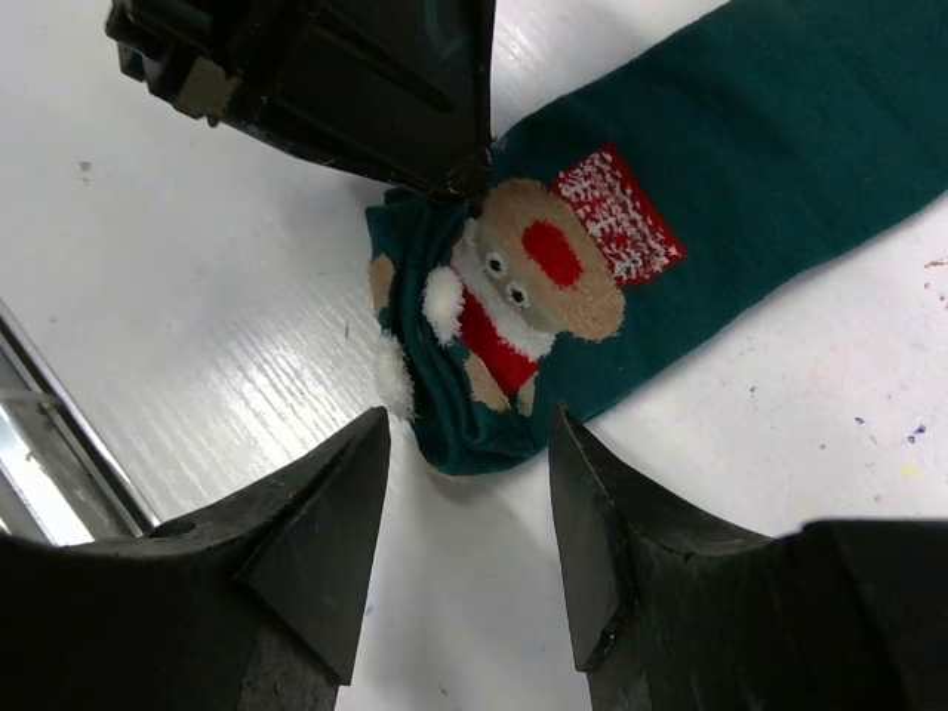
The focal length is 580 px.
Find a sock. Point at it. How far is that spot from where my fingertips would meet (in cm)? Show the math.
Where the fingertips would meet: at (465, 425), depth ≈ 14.9 cm
Sock: at (772, 137), depth ≈ 16.7 cm
Ahead = object depth − fingertip depth = 16.7 − 14.9 = 1.8 cm
Right of the fingertips ≈ 8.8 cm
Down from the fingertips ≈ -8.1 cm
Distance = √(ahead² + right² + down²) = √(1.8² + 8.8² + (-8.1)²) = 12.1 cm
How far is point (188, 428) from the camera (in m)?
0.171
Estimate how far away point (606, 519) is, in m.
0.080
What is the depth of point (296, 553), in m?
0.081
